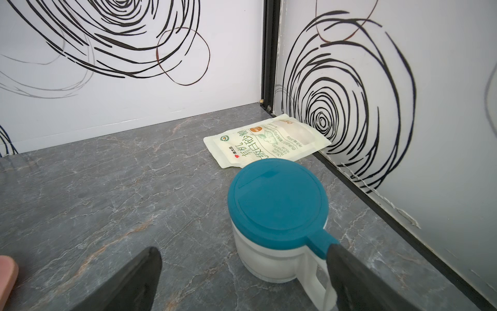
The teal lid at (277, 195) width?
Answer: 8.1cm.
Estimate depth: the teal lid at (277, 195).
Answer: 14.6cm.
